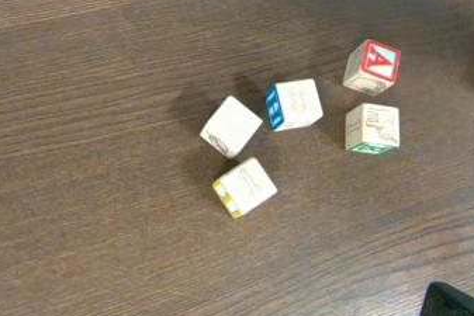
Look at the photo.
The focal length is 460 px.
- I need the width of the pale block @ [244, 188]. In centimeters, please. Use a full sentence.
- The breadth of the pale block @ [244, 188] is about 3.6 centimetres.
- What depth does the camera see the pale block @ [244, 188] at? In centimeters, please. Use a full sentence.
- The camera sees the pale block @ [244, 188] at a depth of 31.4 centimetres.
